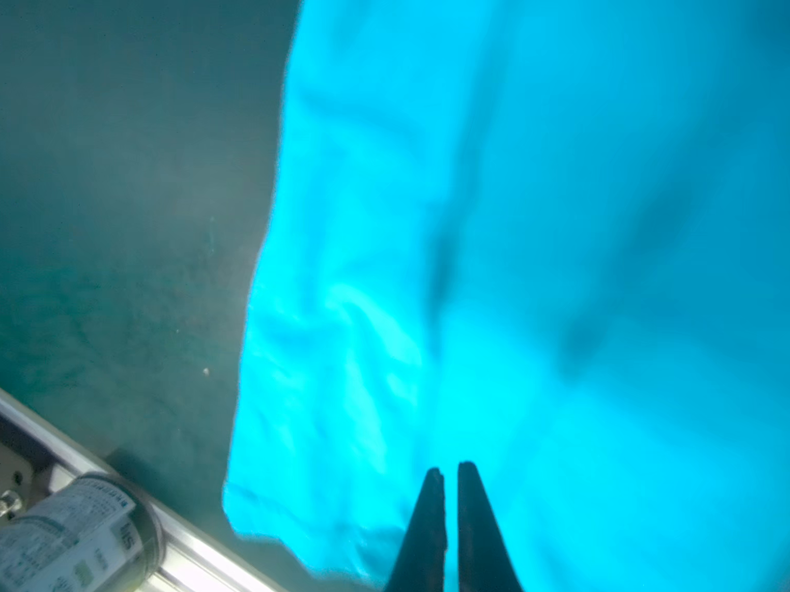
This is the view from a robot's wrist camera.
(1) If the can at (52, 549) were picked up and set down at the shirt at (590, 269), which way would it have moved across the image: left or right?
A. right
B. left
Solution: A.
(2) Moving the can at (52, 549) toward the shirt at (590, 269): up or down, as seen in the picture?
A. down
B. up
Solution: B.
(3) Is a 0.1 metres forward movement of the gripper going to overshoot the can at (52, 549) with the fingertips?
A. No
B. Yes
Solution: B.
